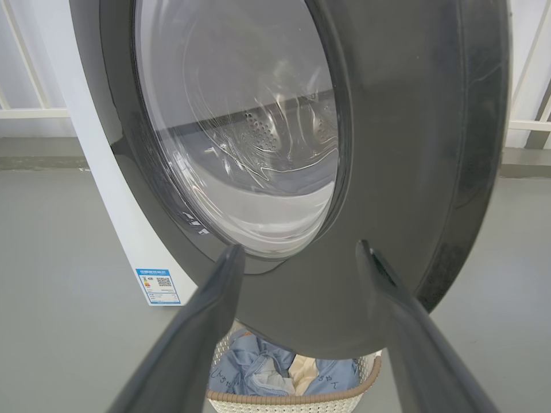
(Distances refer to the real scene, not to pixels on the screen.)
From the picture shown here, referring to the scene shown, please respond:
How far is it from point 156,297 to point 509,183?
139.3 cm

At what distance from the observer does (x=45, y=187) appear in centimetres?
119.8

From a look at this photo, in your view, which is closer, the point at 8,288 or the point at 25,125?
the point at 8,288

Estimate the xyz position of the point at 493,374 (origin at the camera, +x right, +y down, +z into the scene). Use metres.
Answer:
(0.401, 0.314, 0.478)

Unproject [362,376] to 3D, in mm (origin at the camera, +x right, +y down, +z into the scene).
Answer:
(137, 270, 438)

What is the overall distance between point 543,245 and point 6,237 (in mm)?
1630

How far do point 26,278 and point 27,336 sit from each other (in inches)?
8.32

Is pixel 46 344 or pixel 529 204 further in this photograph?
pixel 529 204

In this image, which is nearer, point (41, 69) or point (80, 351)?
point (80, 351)

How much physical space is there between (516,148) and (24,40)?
87.00 inches

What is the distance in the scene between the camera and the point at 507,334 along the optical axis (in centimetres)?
54.3

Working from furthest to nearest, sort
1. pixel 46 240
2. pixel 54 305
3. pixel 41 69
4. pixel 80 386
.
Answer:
pixel 41 69 → pixel 46 240 → pixel 54 305 → pixel 80 386

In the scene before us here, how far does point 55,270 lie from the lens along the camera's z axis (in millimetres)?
783

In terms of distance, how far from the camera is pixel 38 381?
53.5cm

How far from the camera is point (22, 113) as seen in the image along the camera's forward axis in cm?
129.6

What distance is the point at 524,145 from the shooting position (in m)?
1.284

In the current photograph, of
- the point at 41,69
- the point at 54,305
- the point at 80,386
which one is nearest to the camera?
the point at 80,386

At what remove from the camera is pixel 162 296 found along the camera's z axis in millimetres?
621

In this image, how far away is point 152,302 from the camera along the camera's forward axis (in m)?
0.636

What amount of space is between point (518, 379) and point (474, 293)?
0.206 m

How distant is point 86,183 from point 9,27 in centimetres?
64.4

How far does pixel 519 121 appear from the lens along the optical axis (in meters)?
1.151

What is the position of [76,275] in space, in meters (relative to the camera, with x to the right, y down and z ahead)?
(-0.498, 0.174, 0.764)
